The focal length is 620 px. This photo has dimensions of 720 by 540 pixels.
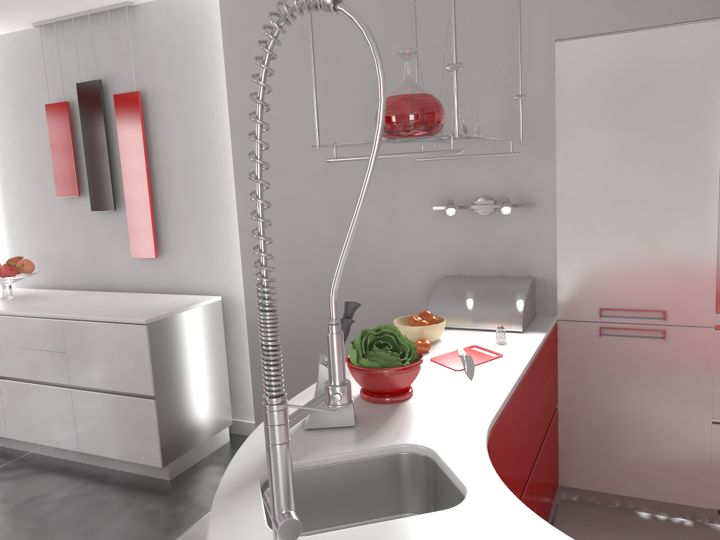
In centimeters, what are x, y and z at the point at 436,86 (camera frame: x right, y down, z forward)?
(34, -82, 278)

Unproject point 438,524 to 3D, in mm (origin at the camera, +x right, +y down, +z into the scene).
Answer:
(147, 477, 1168)

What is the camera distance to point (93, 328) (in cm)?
328

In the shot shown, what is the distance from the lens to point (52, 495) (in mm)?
3201

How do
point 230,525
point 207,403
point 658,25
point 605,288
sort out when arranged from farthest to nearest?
point 207,403 → point 605,288 → point 658,25 → point 230,525

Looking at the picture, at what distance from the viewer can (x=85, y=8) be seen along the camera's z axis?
368 cm

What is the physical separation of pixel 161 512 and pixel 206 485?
11.5 inches

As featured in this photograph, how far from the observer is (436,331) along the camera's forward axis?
236 cm

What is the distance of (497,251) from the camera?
2.78m

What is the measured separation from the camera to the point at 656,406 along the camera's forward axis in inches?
102

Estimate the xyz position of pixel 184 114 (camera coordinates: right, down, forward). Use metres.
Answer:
(-1.03, -0.91, 3.65)

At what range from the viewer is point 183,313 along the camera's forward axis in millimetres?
3370

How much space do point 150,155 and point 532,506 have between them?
2.91 m

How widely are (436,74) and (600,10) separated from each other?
700 mm

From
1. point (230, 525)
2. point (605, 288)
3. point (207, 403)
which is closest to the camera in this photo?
point (230, 525)

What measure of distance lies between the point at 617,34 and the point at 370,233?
4.42 feet

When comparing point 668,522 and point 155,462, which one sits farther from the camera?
point 155,462

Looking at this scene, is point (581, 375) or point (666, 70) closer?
point (666, 70)

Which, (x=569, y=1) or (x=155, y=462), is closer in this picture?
(x=569, y=1)

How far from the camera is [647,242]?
8.26 ft

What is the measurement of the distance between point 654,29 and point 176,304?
2668 mm

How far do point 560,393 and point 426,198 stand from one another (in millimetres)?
1058

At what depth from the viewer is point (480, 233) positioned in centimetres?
280
